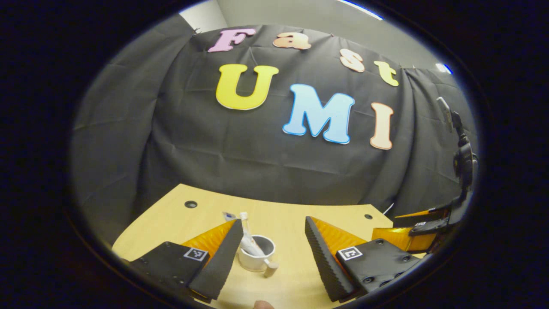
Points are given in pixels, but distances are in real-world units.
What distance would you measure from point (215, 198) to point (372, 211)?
941mm

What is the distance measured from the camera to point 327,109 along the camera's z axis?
2.455 ft

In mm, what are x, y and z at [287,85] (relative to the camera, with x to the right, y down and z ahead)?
(74, -489, 713)

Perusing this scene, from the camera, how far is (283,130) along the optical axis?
77.3cm

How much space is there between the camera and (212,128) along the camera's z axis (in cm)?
74.3

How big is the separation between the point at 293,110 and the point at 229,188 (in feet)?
2.194

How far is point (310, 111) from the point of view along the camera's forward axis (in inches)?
29.64

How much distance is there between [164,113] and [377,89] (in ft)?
5.187

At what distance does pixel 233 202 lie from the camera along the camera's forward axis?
616mm

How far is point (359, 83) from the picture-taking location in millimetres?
705

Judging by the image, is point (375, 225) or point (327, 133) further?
point (327, 133)

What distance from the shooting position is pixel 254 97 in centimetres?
73.3

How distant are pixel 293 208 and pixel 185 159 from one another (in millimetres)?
751

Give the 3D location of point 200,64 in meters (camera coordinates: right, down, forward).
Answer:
(-0.510, -0.719, 0.614)

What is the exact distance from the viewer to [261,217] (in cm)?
54.5

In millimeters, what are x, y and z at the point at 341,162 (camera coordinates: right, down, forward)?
(433, 33, 822)

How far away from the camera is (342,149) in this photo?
80.4cm

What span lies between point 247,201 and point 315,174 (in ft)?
1.485

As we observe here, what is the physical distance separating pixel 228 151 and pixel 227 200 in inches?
12.89

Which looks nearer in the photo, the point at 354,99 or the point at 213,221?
the point at 213,221

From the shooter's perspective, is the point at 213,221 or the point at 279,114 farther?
the point at 279,114
